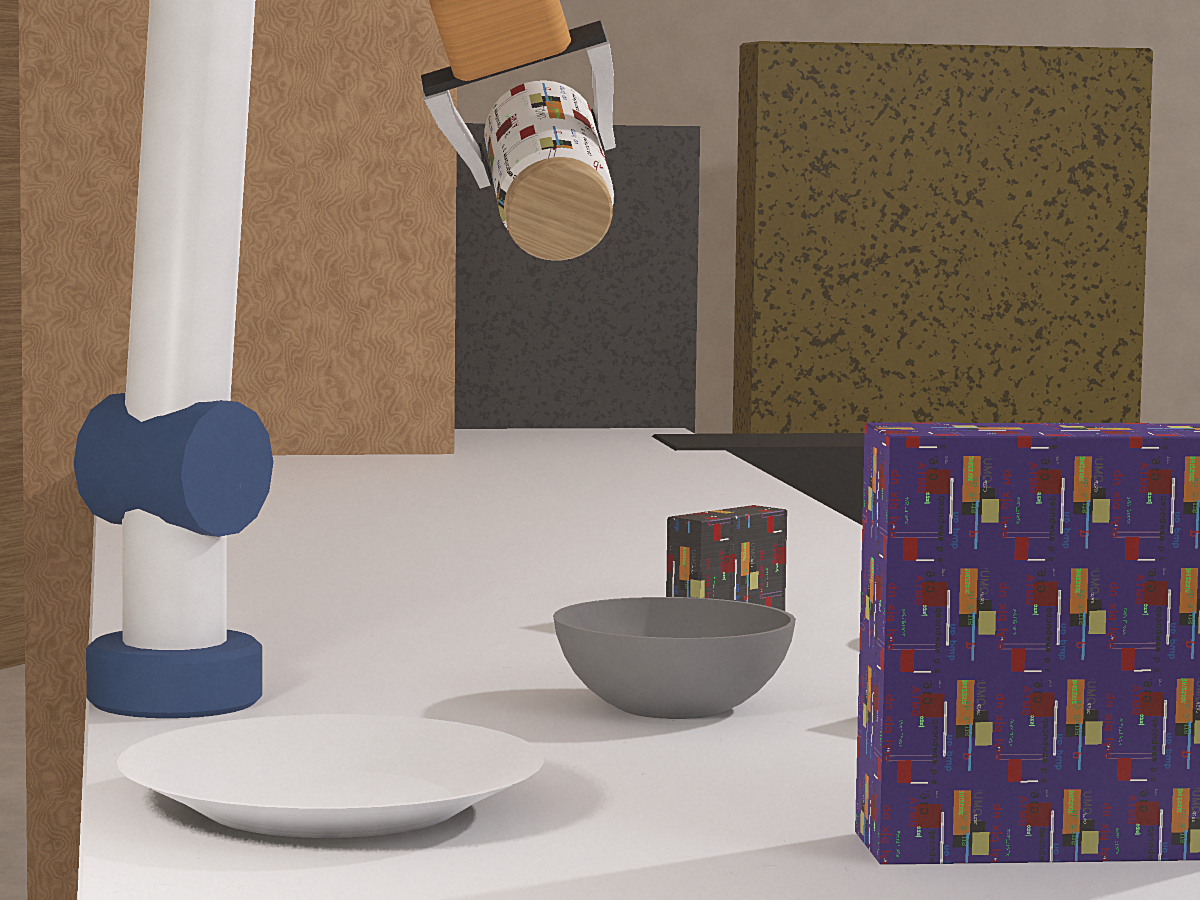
The spot at (146, 817) and the jar at pixel (549, 170): which of them is farther from the lens?

The jar at pixel (549, 170).

Tell me how far it is between the jar at pixel (549, 170) and the bowl at pixel (674, 663).

0.39 metres.

Which is the more faraway one, the box at pixel (729, 555) or the bowl at pixel (674, 663)?

The box.

The plate at pixel (330, 771) vs the spot at (355, 146): is the first one nearer the camera?

Yes.

How far into the scene is the spot at (937, 32), counting from the camera?

5.18 metres.

Tell me the distance from the viewpoint to the spot at (186, 374).

1.57 metres.

How far does the spot at (366, 479) lie from the point of view of this shot?

2.62 metres.

What's the distance from my viewpoint to the spot at (1100, 414)?

4.20 metres.

